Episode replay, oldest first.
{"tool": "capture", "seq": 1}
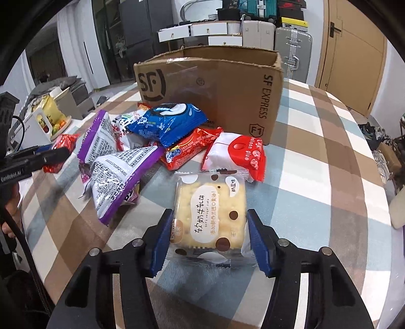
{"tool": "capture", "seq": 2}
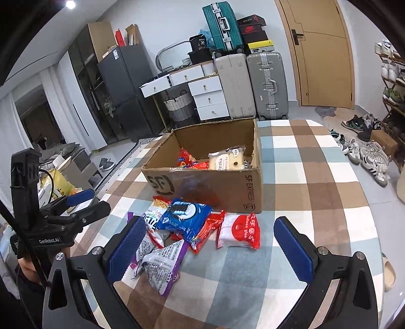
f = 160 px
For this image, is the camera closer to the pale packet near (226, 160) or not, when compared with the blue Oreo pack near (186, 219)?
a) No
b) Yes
a)

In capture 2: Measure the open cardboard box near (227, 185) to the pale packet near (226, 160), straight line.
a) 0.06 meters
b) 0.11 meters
a)

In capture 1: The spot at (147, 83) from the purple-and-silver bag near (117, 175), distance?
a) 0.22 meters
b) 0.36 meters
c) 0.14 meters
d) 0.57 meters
c)

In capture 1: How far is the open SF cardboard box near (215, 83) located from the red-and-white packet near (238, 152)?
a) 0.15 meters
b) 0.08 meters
b)

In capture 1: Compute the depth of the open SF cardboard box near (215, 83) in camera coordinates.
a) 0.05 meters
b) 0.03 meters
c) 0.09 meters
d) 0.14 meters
d)

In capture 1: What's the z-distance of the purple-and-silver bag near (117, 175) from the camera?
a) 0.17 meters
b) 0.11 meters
b)

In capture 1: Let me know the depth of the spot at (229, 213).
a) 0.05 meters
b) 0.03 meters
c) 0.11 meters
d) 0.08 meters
c)

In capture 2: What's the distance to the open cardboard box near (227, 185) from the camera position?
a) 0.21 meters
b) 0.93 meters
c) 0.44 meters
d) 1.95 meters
a)

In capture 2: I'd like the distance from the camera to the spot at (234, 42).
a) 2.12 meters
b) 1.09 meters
b)

